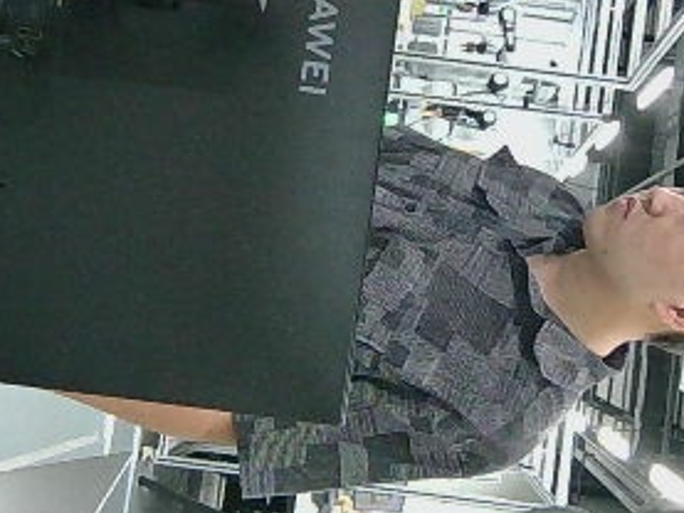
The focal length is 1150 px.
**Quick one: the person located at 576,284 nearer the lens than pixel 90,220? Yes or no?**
No.

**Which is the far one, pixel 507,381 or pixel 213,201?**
pixel 507,381

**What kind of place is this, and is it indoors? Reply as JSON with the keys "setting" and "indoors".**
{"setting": "workshop or lab-like room with metal frames", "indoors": true}

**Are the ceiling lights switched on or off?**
Switched on

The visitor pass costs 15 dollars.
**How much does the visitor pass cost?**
The visitor pass costs 15 dollars.

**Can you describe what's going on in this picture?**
The view is turned on its side and shows someone in a dark patterned, collared shirt behind a large dark panel with light lettering. Behind them are metal frames, assorted equipment and bright lights.

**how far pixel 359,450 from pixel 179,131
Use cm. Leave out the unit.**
43.3

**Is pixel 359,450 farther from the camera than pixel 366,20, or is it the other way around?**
pixel 359,450

